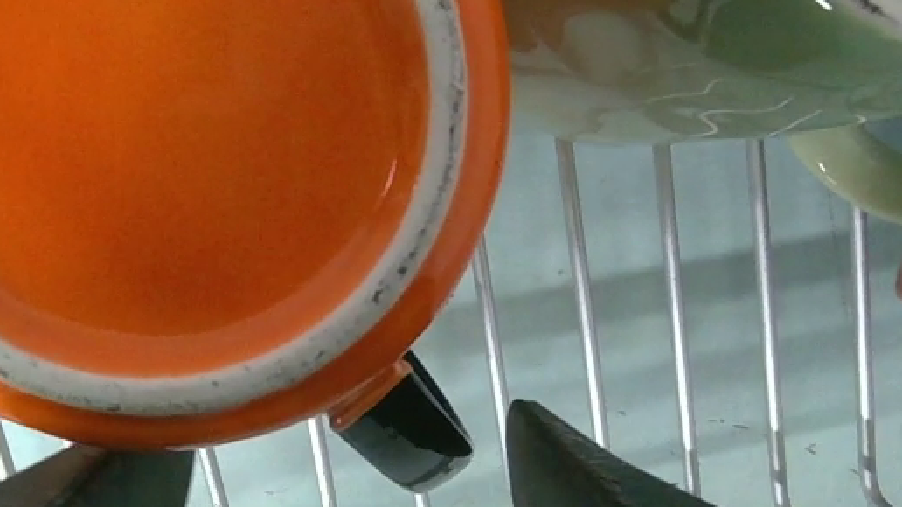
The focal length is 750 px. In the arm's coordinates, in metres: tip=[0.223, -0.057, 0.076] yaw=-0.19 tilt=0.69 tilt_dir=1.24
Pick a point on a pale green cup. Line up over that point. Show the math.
Pale green cup: at (710, 23)
Spot straight below the gripper: (319, 345)
Gap right in the image ~ 0.039 m
Gap up in the image ~ 0.064 m
Image right, in the arm's axes = (cos(yaw), sin(yaw)) = (cos(-0.19), sin(-0.19)) = (0.982, -0.189)
Image up, in the arm's axes = (-sin(yaw), cos(yaw)) = (0.189, 0.982)
Move = gap right * image right + gap up * image up = 0.039 * (0.982, -0.189) + 0.064 * (0.189, 0.982) = (0.050, 0.055) m
Target = tip + move = (0.223, -0.057) + (0.050, 0.055) = (0.273, -0.002) m
Distance to move = sqrt(0.050**2 + 0.055**2) = 0.074 m
Lined up before moving (within 0.02 m)? 0.074 >= 0.02, so no
